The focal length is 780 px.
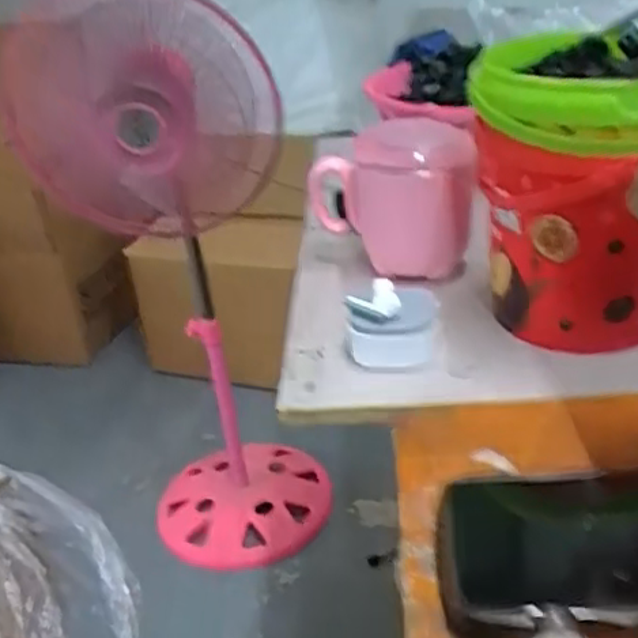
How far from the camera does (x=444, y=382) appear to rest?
17.23 inches

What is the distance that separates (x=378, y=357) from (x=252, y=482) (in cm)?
97.7

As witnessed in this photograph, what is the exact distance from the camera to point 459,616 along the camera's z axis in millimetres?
288

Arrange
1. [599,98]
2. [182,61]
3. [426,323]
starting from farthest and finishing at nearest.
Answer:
[182,61] → [426,323] → [599,98]

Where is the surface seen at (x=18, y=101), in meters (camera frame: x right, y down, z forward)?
(-0.410, -0.297, 1.096)

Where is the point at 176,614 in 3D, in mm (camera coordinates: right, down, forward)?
(-223, 462, 1224)

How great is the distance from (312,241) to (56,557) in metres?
0.452

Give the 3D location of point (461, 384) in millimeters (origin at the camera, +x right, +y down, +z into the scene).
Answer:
(80, 37, 435)

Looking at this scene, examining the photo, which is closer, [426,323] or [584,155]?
[584,155]

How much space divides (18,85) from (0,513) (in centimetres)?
61.1

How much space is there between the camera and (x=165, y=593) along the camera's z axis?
4.179ft

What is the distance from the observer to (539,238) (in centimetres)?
41.7

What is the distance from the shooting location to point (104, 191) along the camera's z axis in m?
1.044

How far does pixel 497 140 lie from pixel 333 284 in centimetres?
18.3

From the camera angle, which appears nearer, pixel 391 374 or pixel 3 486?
pixel 391 374

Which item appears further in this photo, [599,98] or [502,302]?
[502,302]

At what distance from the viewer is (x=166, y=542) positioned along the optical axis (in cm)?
134.7

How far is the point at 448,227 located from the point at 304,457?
0.958 metres

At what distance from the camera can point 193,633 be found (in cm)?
119.7

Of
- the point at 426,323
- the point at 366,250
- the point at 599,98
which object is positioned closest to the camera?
the point at 599,98

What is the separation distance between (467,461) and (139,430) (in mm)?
1530

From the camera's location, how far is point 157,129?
3.280ft

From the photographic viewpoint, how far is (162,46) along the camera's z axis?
978 mm
